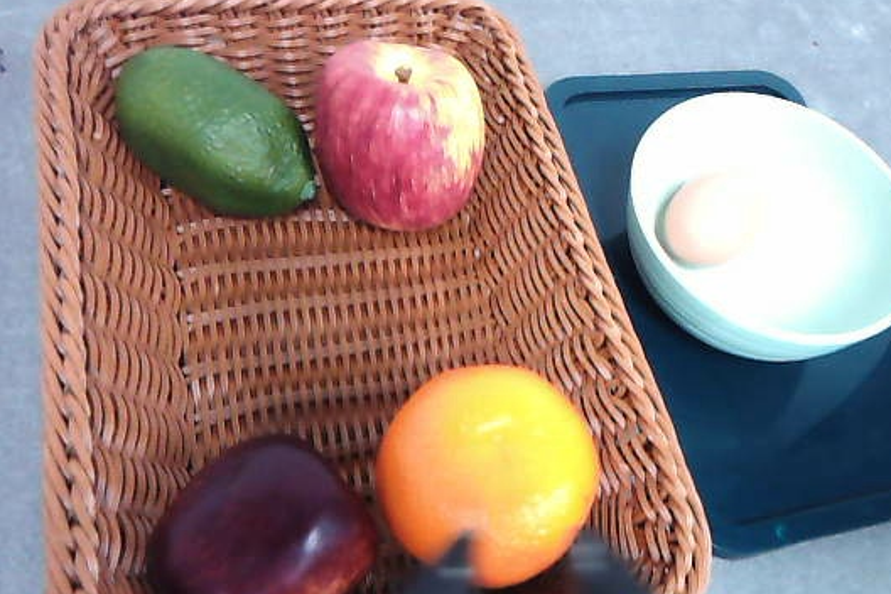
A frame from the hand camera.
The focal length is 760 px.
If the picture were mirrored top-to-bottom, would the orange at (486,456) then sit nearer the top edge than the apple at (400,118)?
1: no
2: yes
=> 2
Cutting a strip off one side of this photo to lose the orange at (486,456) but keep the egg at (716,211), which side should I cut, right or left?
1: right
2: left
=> 2
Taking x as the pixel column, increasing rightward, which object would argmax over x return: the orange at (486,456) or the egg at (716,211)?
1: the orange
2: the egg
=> 2
